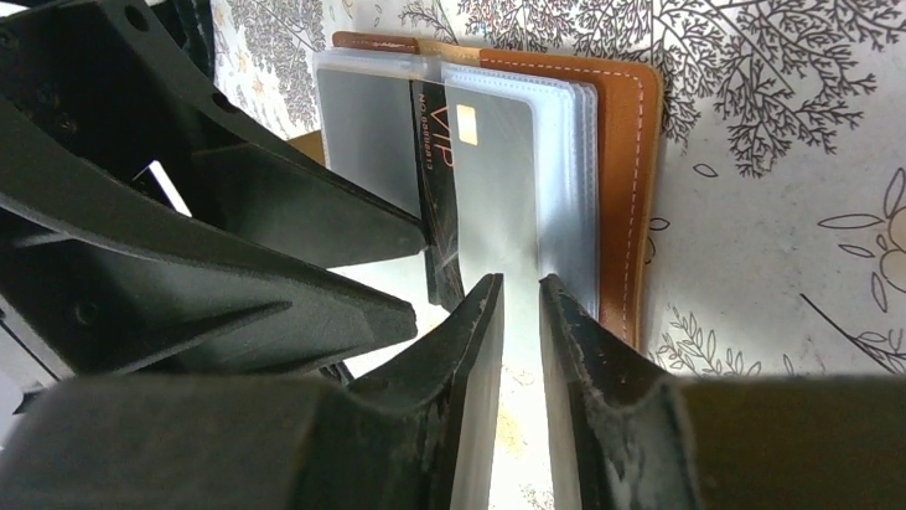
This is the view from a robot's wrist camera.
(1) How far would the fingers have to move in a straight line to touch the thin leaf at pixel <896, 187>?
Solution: 9.0 centimetres
